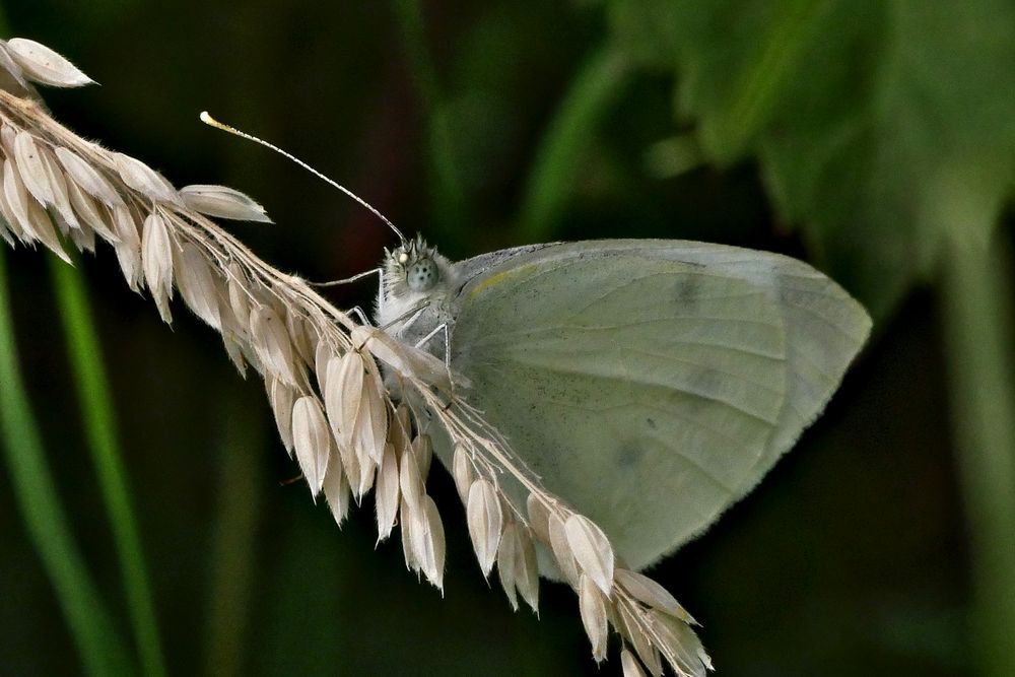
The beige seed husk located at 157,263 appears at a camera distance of 0.068 m.
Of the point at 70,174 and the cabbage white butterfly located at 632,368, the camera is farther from the cabbage white butterfly located at 632,368.
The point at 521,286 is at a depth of 0.085 m.
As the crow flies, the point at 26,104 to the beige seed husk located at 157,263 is 0.010 m.
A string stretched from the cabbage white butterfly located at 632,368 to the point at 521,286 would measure 0.011 m.
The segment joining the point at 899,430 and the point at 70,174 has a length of 0.067 m.
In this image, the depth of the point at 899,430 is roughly 0.108 m.
